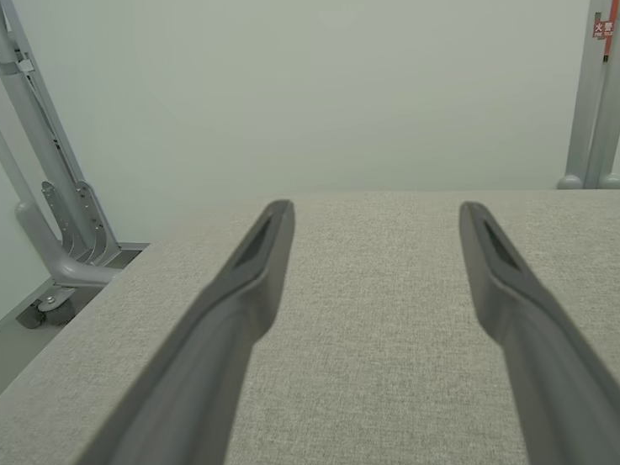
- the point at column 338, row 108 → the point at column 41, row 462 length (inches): 23.3
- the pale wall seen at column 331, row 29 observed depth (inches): 24.5
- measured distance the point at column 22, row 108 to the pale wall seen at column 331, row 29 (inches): 25.0
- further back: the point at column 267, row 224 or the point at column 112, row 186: point at column 112, row 186
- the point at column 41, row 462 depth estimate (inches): 9.8
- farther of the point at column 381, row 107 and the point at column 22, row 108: point at column 22, row 108
